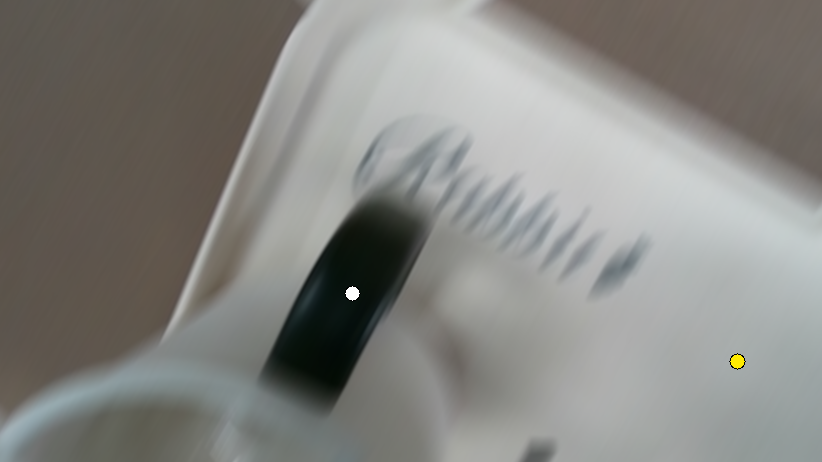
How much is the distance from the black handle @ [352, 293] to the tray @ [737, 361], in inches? roughly 5.1 inches
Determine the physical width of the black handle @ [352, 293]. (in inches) Roughly 0.6 inches.
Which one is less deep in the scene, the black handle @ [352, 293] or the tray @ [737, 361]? It's the black handle.
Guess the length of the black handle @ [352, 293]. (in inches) Estimated 1.9 inches.
